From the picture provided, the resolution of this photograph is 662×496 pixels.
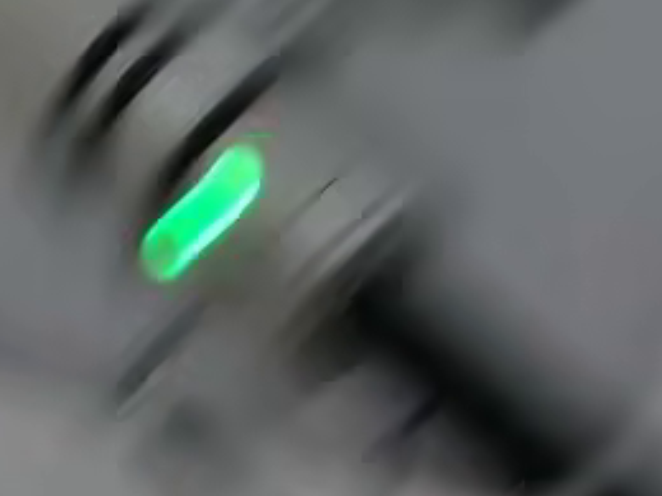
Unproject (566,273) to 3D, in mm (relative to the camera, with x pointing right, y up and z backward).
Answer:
(116, -13, -778)

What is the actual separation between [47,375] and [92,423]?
48 mm

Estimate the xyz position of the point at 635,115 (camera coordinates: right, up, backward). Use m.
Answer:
(0.144, 0.062, -0.756)

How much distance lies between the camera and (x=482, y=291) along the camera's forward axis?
0.769 metres

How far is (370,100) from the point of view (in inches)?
28.23

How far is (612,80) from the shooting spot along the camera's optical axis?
2.445ft

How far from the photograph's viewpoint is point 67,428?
29.16 inches

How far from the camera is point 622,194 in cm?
77.0

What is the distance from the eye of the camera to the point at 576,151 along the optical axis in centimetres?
75.5

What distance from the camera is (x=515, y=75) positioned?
2.400ft

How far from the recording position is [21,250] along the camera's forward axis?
0.698m

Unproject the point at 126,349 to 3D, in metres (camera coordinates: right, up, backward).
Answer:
(-0.098, -0.049, -0.735)

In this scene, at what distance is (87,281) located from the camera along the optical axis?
0.713 metres
